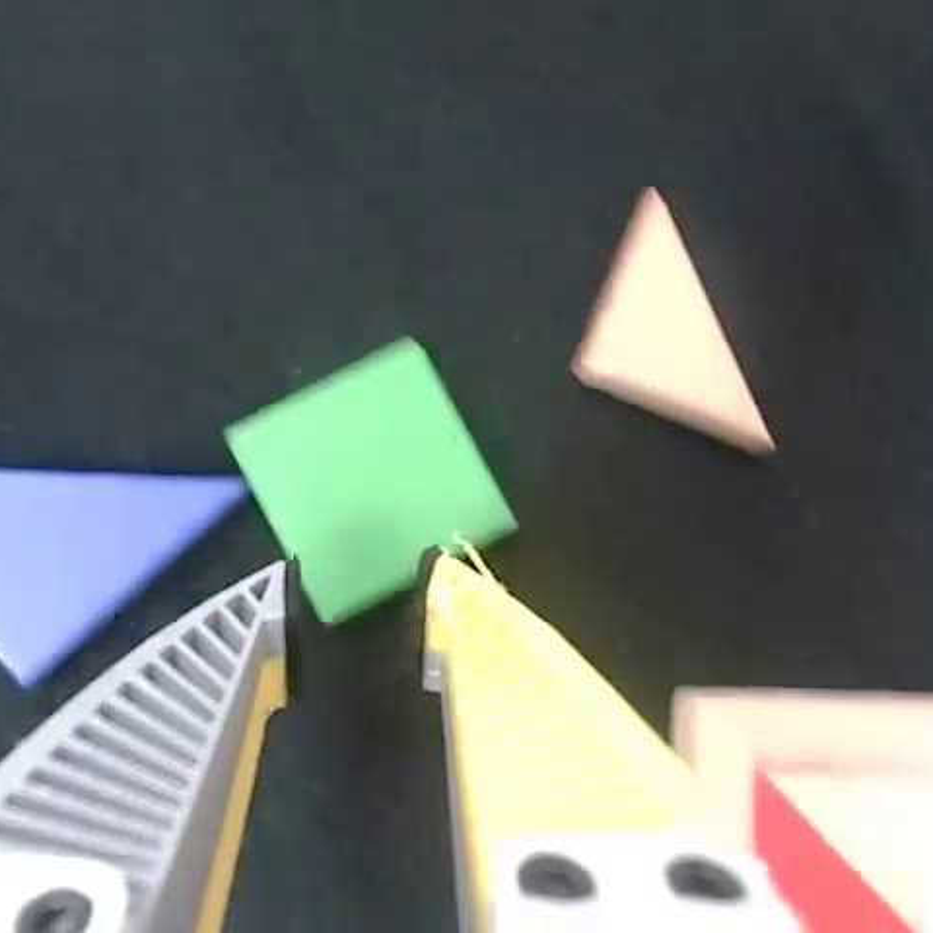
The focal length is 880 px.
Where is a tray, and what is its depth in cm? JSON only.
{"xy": [830, 725], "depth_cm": 14.8}
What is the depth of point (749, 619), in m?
0.15
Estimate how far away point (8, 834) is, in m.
0.08
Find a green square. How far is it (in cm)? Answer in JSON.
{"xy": [368, 477], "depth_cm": 14.3}
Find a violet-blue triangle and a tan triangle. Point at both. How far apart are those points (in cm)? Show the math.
Violet-blue triangle: pixel (35, 547), depth ≈ 14.0 cm
Tan triangle: pixel (673, 341), depth ≈ 15.0 cm
Offset across the image ≈ 11.0 cm
Depth offset = 15.0 - 14.0 = 1.0 cm
Straight-line distance = √(offset across the image² + depth offset²) = √(11.0² + 1.0²) = 11.0 cm
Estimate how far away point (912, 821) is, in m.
0.15
